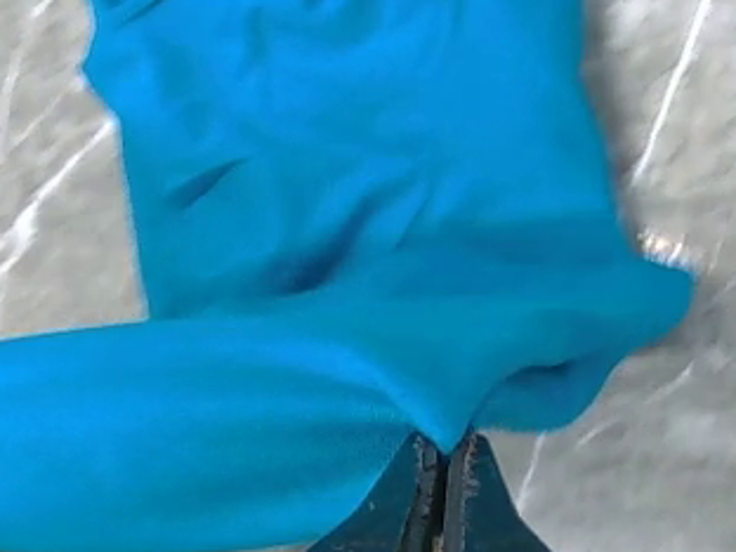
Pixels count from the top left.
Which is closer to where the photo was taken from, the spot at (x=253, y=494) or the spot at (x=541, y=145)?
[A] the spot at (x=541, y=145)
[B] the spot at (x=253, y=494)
[B] the spot at (x=253, y=494)
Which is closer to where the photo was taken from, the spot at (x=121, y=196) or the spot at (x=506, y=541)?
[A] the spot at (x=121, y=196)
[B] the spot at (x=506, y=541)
[B] the spot at (x=506, y=541)
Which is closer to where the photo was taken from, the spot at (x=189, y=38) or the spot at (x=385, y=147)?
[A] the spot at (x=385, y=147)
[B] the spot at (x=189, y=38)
[A] the spot at (x=385, y=147)
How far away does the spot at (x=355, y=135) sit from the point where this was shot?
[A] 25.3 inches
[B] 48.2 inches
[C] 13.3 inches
[C] 13.3 inches
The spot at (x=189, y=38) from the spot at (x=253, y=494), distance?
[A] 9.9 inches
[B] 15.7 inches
[A] 9.9 inches
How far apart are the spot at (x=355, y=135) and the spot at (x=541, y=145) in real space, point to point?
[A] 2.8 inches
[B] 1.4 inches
[A] 2.8 inches
